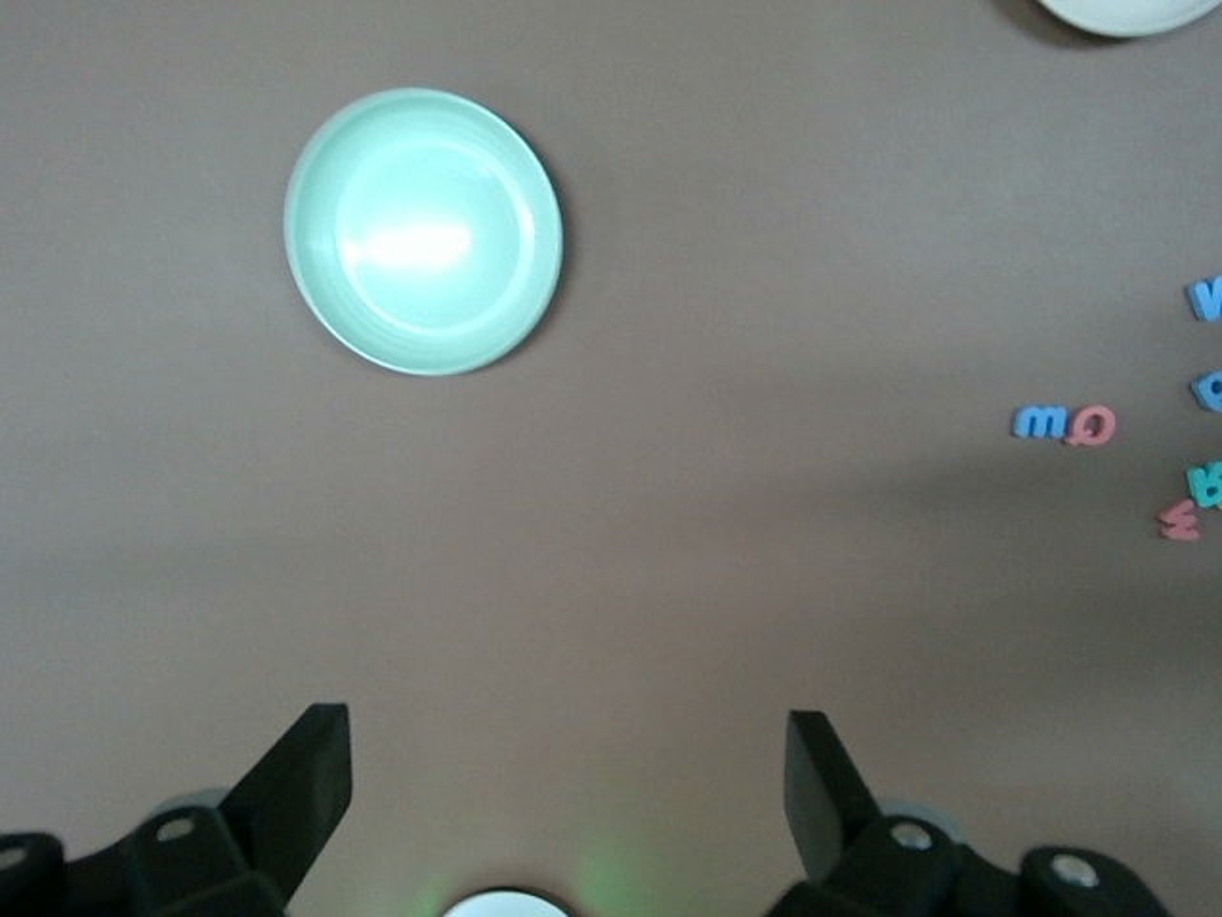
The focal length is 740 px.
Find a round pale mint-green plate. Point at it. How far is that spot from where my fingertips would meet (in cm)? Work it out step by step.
Where the fingertips would meet: at (570, 746), depth ~ 16.4 cm
Round pale mint-green plate: at (422, 211), depth ~ 55.2 cm
Forward = object depth - fingertip depth = 55.2 - 16.4 = 38.8 cm
Right of the fingertips ~ -13.5 cm
Down from the fingertips ~ -25.3 cm
Distance = sqrt(forward**2 + right**2 + down**2) = sqrt(38.8**2 + (-13.5)**2 + (-25.3)**2) = 48.2 cm
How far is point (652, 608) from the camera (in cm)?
62.8
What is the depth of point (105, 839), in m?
0.68
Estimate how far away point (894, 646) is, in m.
0.64
